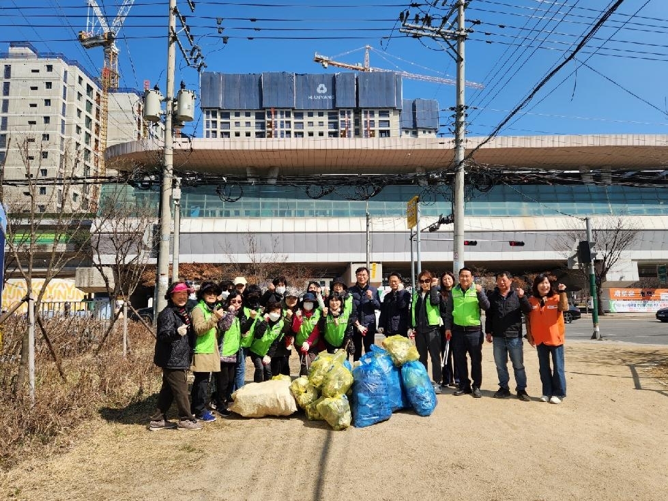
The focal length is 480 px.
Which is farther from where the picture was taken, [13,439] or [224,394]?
[224,394]

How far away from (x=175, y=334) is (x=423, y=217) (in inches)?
1502

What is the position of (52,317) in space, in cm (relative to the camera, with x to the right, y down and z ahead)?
(-628, 150, 1077)

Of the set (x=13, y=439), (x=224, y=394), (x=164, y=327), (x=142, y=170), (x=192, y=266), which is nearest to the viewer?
(x=13, y=439)

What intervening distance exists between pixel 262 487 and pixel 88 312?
35.1ft

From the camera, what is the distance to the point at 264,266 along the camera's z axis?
38.2 metres

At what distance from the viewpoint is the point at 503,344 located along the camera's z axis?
22.6 feet

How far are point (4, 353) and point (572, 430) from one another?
7821mm

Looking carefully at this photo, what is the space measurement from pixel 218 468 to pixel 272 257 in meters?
36.1

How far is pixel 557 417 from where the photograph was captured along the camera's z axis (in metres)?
5.89

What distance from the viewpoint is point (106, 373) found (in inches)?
266

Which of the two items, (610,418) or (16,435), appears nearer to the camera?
(16,435)

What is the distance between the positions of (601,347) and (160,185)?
490 inches

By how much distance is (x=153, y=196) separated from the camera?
35.1m

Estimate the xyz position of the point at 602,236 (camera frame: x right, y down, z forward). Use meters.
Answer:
(22.29, -1.16, 40.16)

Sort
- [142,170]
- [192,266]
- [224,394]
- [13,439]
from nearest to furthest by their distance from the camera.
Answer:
[13,439], [224,394], [142,170], [192,266]

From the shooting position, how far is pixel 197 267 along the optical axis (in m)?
39.4

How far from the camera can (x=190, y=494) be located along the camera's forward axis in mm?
3834

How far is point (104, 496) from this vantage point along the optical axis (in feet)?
12.5

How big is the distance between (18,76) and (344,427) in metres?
83.6

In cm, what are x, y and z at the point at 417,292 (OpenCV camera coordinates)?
(128, 64, 742)

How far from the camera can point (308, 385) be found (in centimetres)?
597

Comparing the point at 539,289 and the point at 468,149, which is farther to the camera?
the point at 468,149
